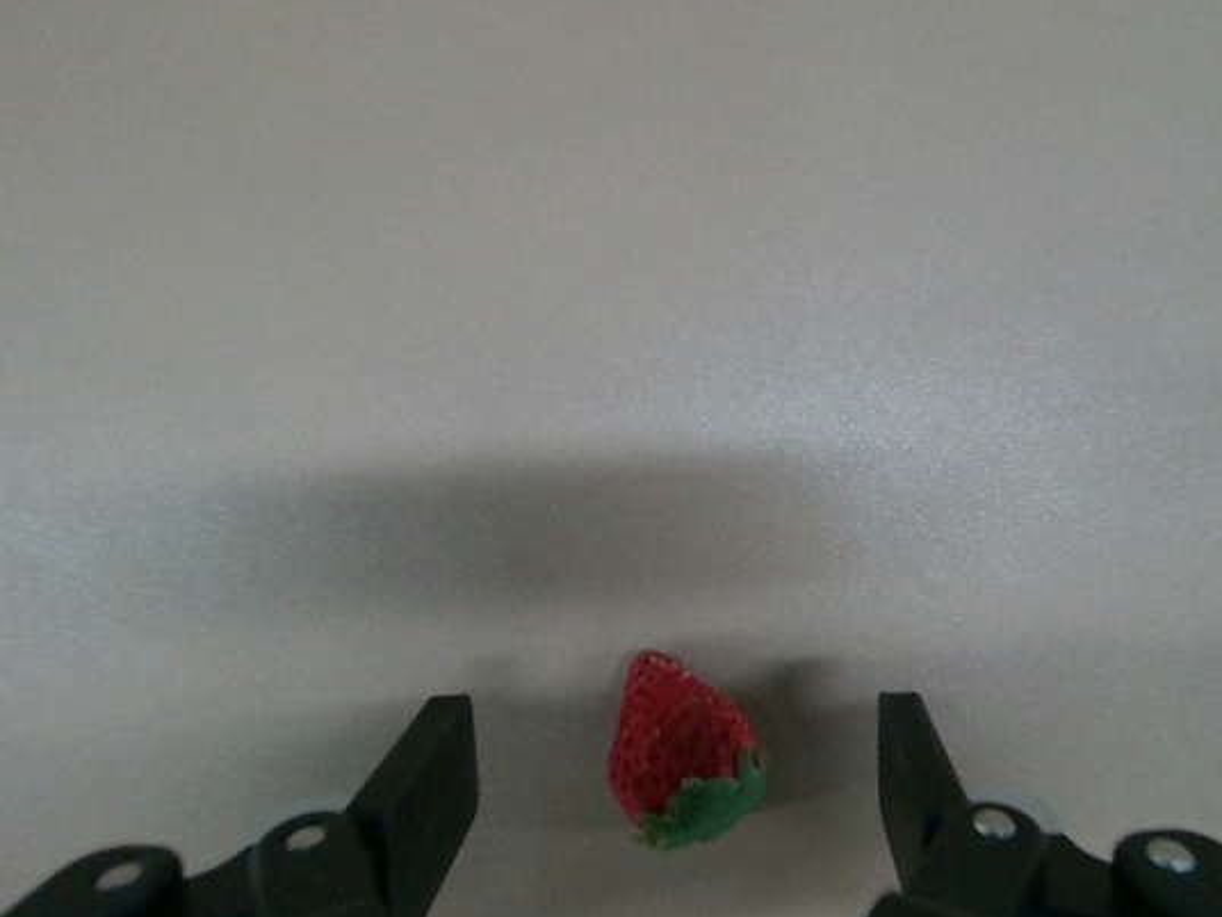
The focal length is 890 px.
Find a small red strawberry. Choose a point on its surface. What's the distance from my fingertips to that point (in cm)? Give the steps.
Where the fingertips would meet: pixel (677, 719), depth ≈ 16.4 cm
Small red strawberry: pixel (687, 760), depth ≈ 17.1 cm
Forward = object depth - fingertip depth = 17.1 - 16.4 = 0.7 cm
Right of the fingertips ≈ 0.2 cm
Down from the fingertips ≈ 1.1 cm
Total distance = sqrt(forward^2 + right^2 + down^2) = sqrt(0.7^2 + 0.2^2 + 1.1^2) = 1.3 cm
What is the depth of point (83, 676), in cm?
18.8
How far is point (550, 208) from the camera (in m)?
0.20
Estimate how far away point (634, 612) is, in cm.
19.1
